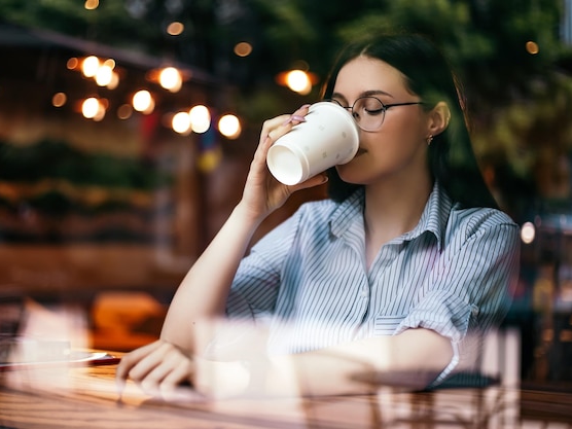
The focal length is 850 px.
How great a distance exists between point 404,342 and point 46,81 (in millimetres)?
2748

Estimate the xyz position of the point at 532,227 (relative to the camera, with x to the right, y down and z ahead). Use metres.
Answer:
(0.59, 0.03, 2.02)

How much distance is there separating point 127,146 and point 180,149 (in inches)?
75.1

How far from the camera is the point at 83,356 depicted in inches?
62.6

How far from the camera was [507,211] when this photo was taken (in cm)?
145

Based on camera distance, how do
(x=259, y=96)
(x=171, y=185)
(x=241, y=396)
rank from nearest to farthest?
(x=241, y=396), (x=259, y=96), (x=171, y=185)

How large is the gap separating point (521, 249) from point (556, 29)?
2.31 feet

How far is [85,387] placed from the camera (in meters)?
1.43

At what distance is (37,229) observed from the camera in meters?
6.84

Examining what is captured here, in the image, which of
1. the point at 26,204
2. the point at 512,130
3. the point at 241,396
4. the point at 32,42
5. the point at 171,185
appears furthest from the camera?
the point at 26,204

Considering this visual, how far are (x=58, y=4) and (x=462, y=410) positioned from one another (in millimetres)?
1842

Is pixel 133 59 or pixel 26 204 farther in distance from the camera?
pixel 26 204

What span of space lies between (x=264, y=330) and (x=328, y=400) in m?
0.23

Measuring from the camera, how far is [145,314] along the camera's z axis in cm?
292

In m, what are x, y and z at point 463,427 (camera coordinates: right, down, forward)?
(0.28, 0.33, 1.33)

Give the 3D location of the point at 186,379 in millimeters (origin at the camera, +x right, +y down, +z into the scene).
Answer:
(-162, 268, 1382)

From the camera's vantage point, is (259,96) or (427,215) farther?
(259,96)

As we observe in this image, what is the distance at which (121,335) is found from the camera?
2631 mm

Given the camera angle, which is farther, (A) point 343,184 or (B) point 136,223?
(B) point 136,223

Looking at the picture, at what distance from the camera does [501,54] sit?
202 cm

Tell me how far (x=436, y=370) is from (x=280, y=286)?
325mm

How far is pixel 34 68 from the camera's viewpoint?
3710mm

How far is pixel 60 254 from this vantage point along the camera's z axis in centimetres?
695
